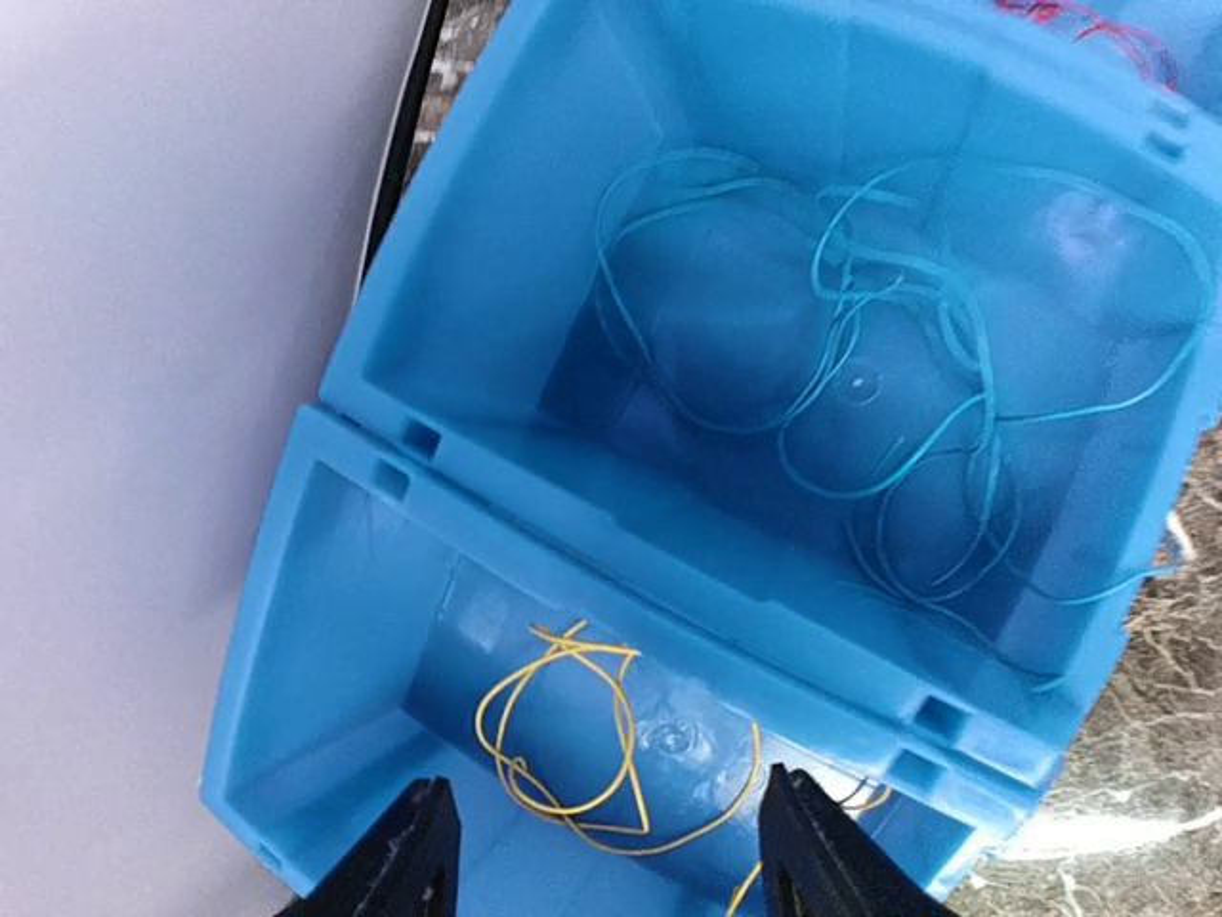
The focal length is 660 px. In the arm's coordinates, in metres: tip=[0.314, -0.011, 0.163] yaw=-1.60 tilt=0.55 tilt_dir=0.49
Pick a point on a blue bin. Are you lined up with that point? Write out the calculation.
Blue bin: at (482, 362)
Spot straight below the gripper: (724, 623)
Error right in the picture ~ -0.071 m
Error up in the picture ~ 0.093 m
Picture right, in the arm's axes = (cos(yaw), sin(yaw)) = (cos(-1.60), sin(-1.60)) = (-0.029, -1.000)
Picture up, in the arm's axes = (-sin(yaw), cos(yaw)) = (1.000, -0.029)
Move = error right * picture right + error up * picture up = -0.071 * (-0.029, -1.000) + 0.093 * (1.000, -0.029) = (0.095, 0.068) m
New position = tip + move = (0.314, -0.011) + (0.095, 0.068) = (0.409, 0.057) m
Length of the move = sqrt(0.095**2 + 0.068**2) = 0.117 m
Lined up (within 0.02 m)? 0.117 >= 0.02, so no
